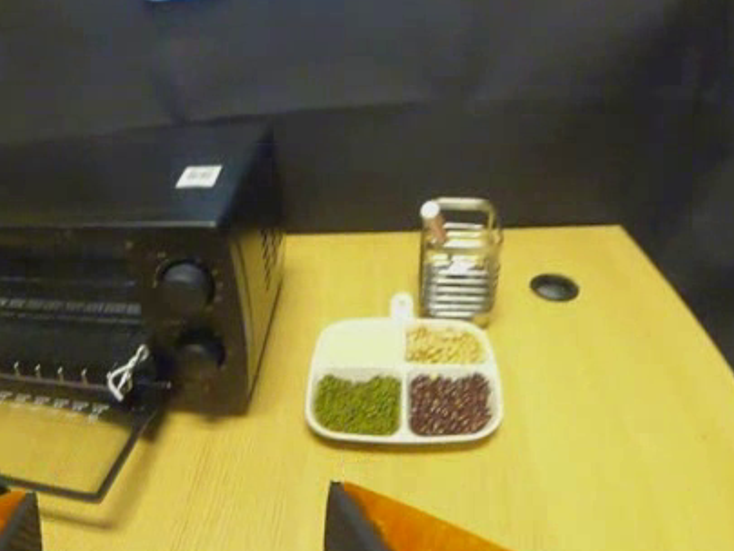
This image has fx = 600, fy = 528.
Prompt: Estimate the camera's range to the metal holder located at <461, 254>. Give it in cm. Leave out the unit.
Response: 52.4

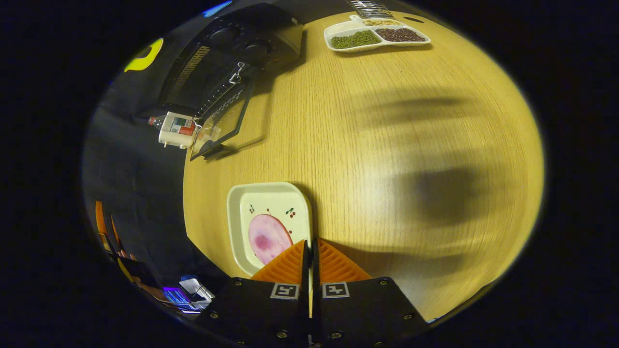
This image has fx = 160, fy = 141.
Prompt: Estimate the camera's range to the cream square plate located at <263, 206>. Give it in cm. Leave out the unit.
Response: 18.6

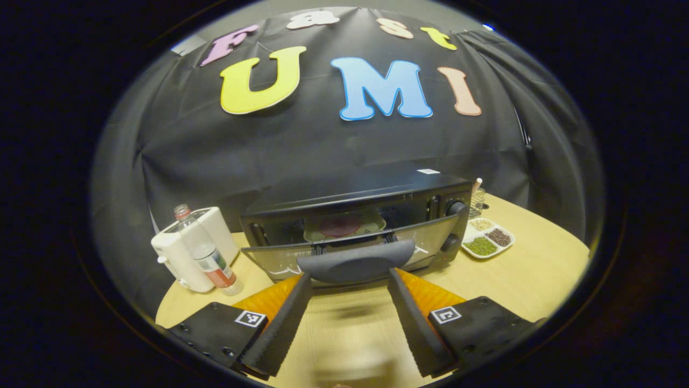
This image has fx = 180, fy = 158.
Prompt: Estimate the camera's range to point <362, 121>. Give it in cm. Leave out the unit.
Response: 54.0

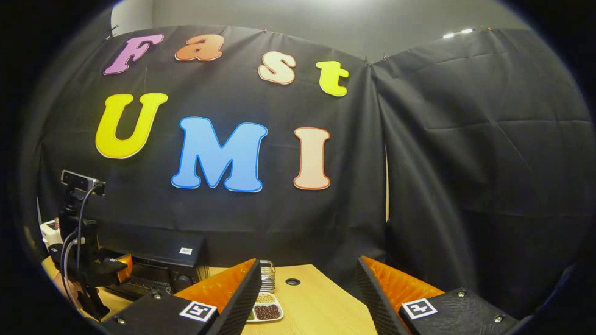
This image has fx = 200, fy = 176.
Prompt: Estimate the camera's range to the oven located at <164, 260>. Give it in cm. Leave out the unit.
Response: 30.1

